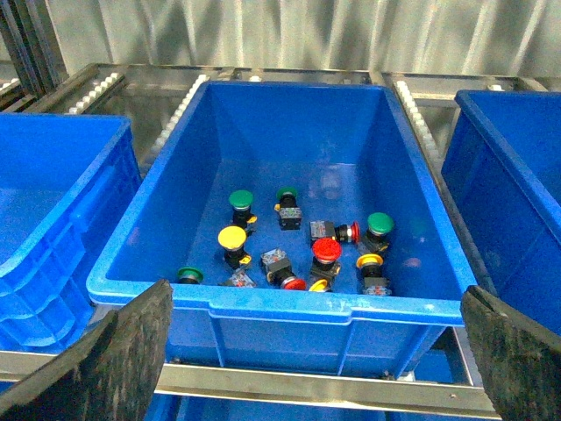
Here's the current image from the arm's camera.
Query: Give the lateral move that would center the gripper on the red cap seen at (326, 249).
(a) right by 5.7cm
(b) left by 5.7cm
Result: (a)
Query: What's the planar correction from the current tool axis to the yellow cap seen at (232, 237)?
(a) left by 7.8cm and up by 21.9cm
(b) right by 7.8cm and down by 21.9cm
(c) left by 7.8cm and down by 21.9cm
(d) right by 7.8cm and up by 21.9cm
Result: (c)
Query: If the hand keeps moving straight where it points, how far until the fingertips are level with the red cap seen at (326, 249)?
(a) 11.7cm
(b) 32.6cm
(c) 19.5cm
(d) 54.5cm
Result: (b)
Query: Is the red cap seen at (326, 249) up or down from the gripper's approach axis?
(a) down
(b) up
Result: (a)
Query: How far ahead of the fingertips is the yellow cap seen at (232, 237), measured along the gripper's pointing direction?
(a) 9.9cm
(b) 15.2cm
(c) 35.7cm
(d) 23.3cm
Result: (c)
